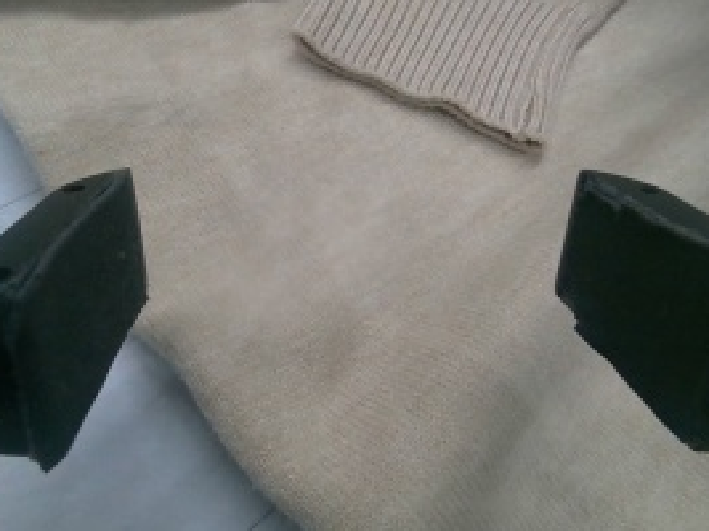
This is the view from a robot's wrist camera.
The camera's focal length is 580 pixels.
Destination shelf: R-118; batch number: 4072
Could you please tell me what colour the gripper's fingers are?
The gripper's fingers are black.
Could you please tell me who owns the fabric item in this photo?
The photo can't show that.
Give me the depth of the beige knit at [346, 341].
128 millimetres.
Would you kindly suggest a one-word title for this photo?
Knitwear
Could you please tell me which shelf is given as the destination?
Shelf R-118
